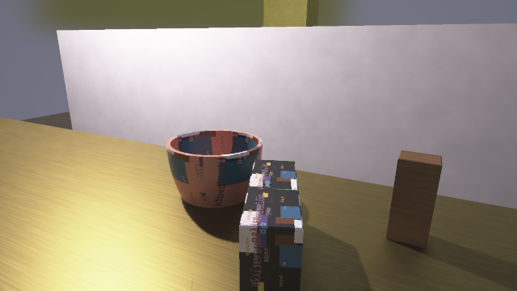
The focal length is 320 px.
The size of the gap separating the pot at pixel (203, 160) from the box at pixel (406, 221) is 5.2in.
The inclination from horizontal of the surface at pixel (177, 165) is 84°.
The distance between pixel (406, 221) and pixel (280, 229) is 5.4in.
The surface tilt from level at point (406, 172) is 90°.
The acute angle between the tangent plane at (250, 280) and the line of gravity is 0°.
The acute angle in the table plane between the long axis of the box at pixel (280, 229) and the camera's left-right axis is 86°.
